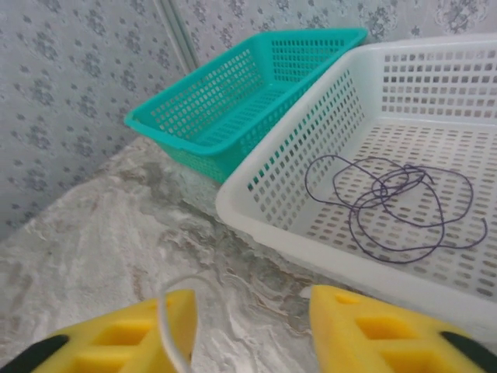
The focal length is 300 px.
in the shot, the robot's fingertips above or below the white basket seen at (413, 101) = below
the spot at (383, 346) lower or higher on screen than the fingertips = lower
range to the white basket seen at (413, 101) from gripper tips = 42.5 cm
